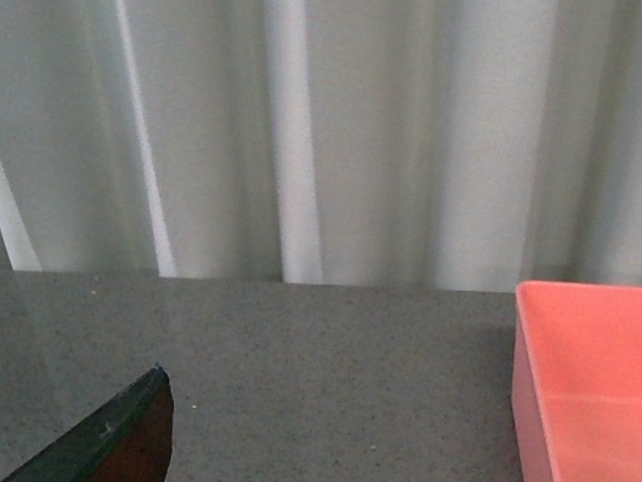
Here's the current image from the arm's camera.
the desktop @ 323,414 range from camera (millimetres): 501
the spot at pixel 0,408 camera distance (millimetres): 523
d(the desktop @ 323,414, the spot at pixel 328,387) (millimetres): 31
